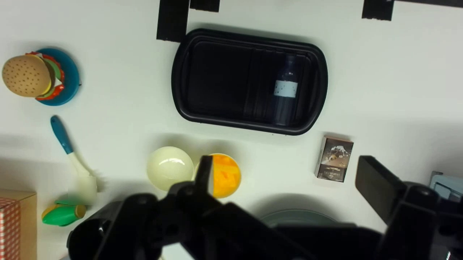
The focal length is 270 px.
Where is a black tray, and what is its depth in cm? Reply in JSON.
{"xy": [217, 81], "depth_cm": 46.7}
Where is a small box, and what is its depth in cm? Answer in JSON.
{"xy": [334, 159], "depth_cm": 47.1}
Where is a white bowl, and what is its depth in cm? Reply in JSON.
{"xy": [226, 174], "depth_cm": 46.9}
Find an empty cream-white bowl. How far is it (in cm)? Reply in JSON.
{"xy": [170, 167], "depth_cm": 48.4}
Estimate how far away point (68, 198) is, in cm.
52.2
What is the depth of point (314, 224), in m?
0.507
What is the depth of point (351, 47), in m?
0.455
